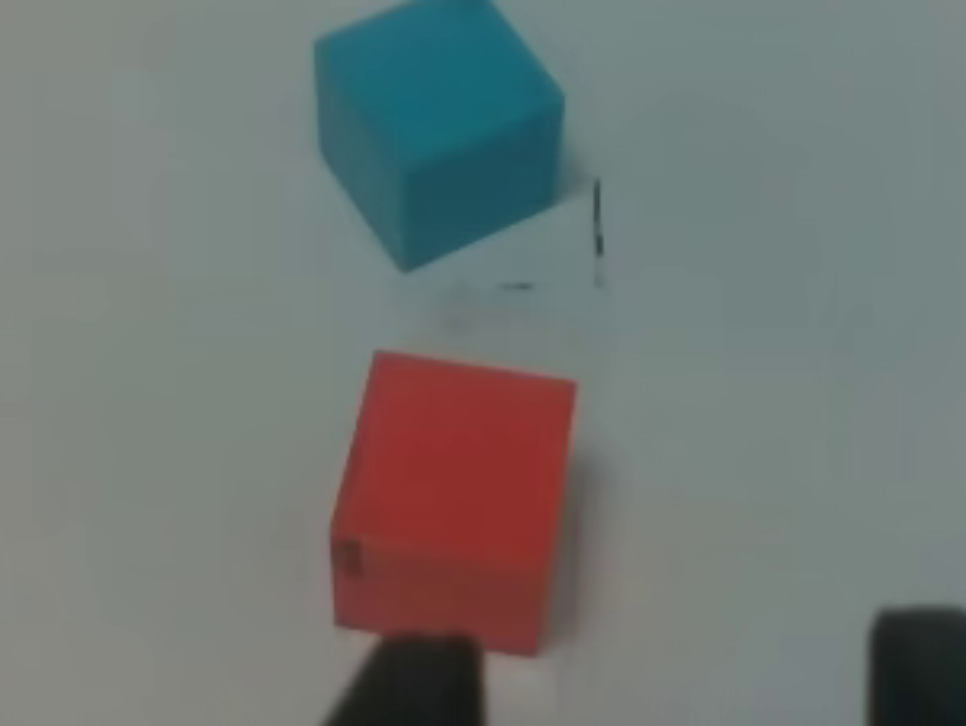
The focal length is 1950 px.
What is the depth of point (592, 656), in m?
0.390
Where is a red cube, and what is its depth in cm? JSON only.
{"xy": [454, 473], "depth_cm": 36.4}
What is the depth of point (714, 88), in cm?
48.6
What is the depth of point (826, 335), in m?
0.443
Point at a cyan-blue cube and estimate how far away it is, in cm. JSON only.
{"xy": [441, 114], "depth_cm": 41.6}
